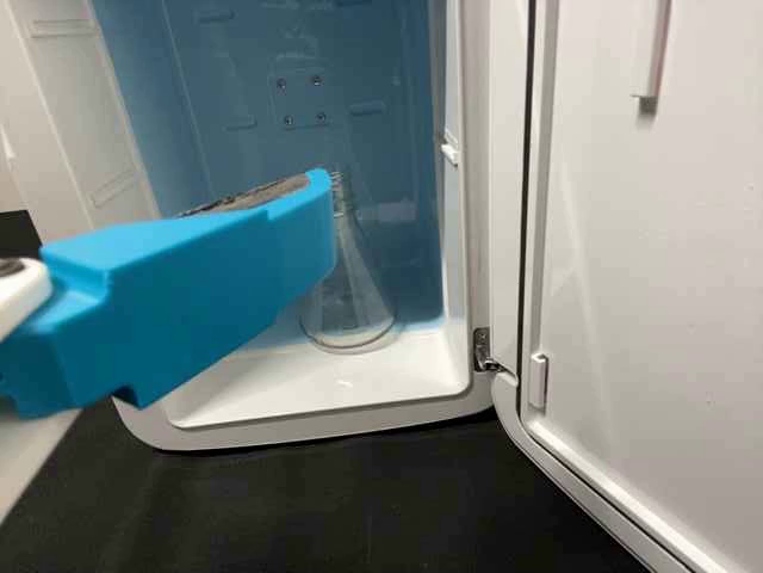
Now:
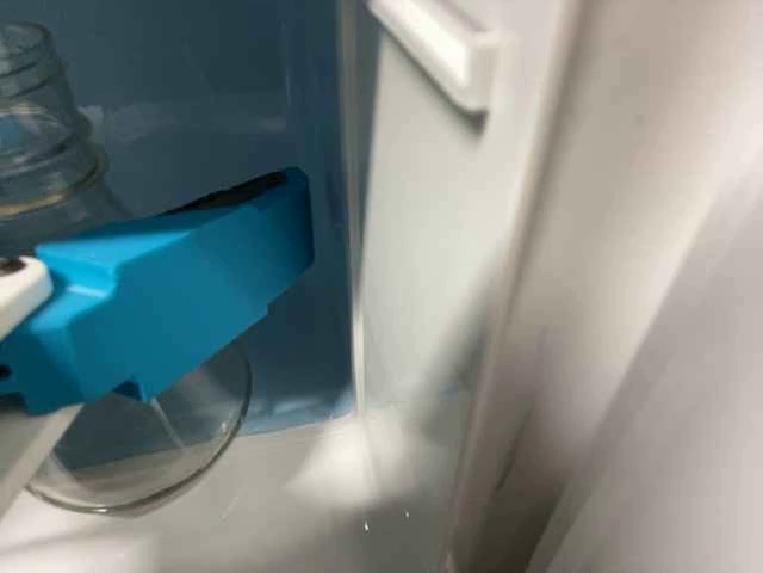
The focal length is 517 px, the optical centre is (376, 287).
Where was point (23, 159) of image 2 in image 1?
[339, 196]
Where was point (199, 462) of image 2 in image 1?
[377, 334]
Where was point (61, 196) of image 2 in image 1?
[346, 209]
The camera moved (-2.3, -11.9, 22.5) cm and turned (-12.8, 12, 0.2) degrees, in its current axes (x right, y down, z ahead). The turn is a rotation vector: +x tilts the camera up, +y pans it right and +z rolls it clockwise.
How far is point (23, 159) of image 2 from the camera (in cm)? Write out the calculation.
In image 1: (339, 196)
Lens distortion: small
With the camera's turn undone = (339, 196) rotated by (12.8, -12, -0.2) degrees = (219, 63)
Parallax in x = 219 - 23 = 196 px
Pixels from centre = 219 - 376 = -157 px
Depth = (focal length × move right - pixels from centre × move ahead) / parallax = (517 × (-2.3) - (-157) × 22.5) / 196 = (-1189.1 - (-3532.5)) / 196 = 2343.4 / 196 = 12.0 cm
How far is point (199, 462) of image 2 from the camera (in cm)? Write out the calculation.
In image 1: (377, 334)
Lens distortion: small
With the camera's turn undone = (377, 334) rotated by (12.8, -12, -0.2) degrees = (266, 217)
Parallax in y = 217 - 462 = -245 px
Pixels from centre = 217 - 287 = -70 px
Depth = (focal length × move down - pixels from centre × move ahead) / parallax = (517 × (-11.9) - (-70) × 22.5) / (-245) = (-6152.3 - (-1575)) / (-245) = -4577.3 / (-245) = 18.7 cm
